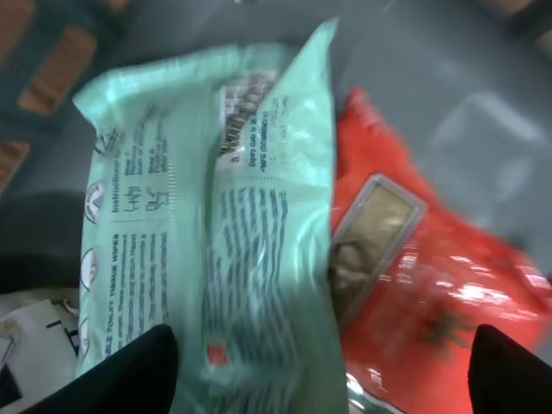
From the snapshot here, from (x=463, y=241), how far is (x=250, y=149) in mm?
61

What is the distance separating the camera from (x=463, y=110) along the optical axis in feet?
0.41

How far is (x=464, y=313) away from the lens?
10.1 centimetres

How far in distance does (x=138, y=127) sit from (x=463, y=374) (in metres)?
0.10

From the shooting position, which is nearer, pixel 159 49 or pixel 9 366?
pixel 9 366

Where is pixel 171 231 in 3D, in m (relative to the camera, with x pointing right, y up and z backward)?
(-0.026, -0.006, -0.101)

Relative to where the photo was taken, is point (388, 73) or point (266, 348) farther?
point (388, 73)

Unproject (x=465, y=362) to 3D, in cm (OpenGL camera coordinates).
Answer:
(4.2, -3.4, -8.2)

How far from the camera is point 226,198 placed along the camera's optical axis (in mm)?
97

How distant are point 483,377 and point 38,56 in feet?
0.42

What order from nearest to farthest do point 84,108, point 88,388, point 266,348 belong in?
point 88,388 → point 266,348 → point 84,108

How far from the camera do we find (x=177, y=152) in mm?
105

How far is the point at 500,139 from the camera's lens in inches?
4.90

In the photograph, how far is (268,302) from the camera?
9.3 centimetres

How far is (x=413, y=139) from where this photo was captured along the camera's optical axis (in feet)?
0.42

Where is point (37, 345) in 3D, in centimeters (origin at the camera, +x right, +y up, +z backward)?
(-6.1, -3.6, -10.9)

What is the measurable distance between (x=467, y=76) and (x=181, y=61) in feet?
0.29

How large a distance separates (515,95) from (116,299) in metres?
0.13

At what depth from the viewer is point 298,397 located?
89mm

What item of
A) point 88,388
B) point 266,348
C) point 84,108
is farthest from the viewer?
point 84,108

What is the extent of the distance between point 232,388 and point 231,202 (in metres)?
0.04

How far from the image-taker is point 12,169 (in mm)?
124

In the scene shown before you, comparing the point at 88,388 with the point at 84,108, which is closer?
the point at 88,388
